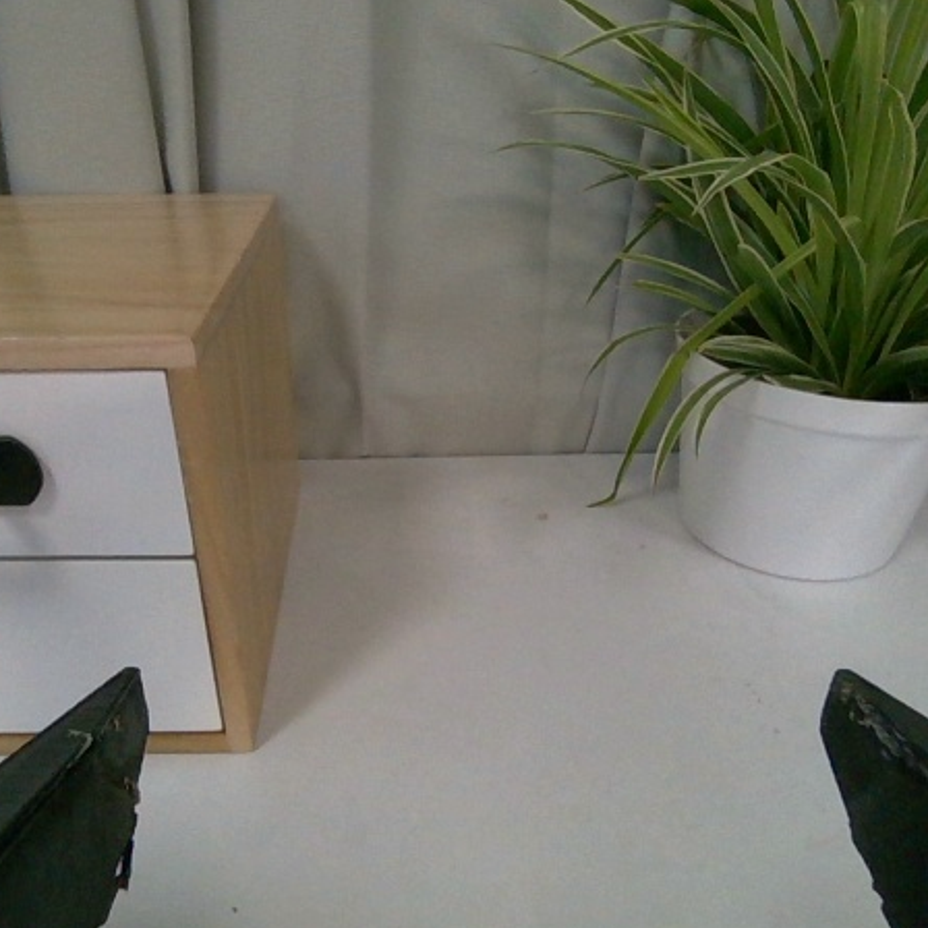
Prompt: Along the approach axis only, how far from the fingertips to the striped green plant?
[1] 0.657 meters
[2] 1.220 meters
[3] 0.353 meters
[4] 2.267 meters
Response: 3

Prompt: Could you tell me how far to the left or right the striped green plant is from the fingers?
[1] right 0.229 meters
[2] left 0.229 meters
Response: 1

